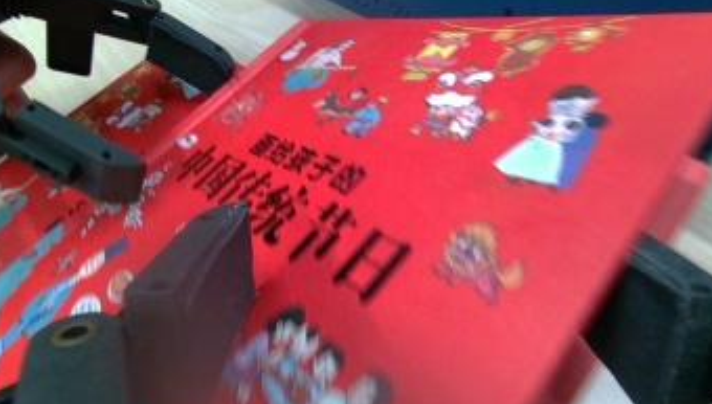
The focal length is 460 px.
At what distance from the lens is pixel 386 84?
5.61 inches

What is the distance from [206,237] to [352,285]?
0.028 metres

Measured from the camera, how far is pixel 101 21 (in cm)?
19.3

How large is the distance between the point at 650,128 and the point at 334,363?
69 mm

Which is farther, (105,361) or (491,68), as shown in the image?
(491,68)

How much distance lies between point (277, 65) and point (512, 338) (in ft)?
0.527

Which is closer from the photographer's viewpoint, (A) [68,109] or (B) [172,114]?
(B) [172,114]

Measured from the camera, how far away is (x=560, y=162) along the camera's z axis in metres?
0.083

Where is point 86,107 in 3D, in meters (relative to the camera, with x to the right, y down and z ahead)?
(-0.141, -0.049, 0.239)

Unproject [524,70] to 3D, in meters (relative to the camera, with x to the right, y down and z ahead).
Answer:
(0.040, -0.031, 0.107)

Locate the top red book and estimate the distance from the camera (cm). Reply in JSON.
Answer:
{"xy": [424, 164], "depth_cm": 9.9}

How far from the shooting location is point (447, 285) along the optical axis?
0.251 feet

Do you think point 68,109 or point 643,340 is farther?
point 68,109

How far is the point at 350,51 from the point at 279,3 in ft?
0.466

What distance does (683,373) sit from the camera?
2.51 inches

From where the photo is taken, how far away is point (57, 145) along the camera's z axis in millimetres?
145

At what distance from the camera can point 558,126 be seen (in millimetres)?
89

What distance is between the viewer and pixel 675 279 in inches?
2.54
